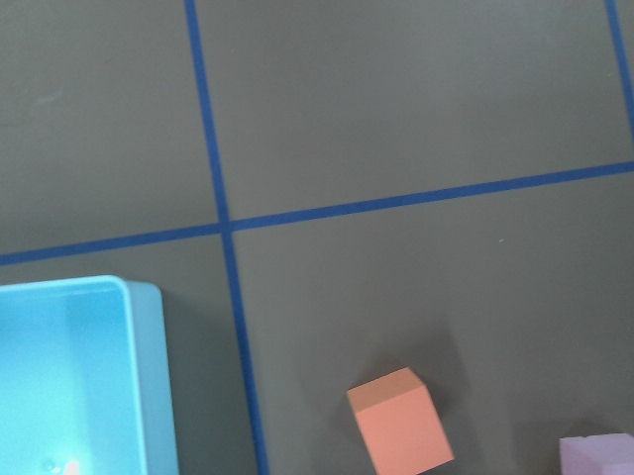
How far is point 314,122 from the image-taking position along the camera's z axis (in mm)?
422

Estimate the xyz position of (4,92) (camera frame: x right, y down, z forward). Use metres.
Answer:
(-0.282, -0.133, 0.412)

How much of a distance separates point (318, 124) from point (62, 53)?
0.240 m

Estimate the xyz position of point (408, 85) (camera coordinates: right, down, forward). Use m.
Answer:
(0.085, -0.144, 0.428)

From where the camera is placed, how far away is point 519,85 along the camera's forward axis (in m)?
0.433

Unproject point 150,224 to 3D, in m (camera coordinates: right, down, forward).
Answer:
(-0.149, -0.014, 0.411)

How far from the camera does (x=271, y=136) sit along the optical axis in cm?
42.0

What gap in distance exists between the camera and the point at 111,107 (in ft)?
1.361

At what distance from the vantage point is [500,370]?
417 millimetres

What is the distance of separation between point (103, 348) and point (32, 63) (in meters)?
0.265

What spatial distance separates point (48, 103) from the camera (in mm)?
413

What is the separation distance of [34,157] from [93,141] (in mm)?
54

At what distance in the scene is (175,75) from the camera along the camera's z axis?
16.49 inches

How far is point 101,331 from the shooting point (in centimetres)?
40.2

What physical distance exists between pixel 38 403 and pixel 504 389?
1.349ft

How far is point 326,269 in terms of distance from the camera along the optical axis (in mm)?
416

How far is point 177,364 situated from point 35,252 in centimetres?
16.1

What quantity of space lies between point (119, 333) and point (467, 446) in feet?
1.065
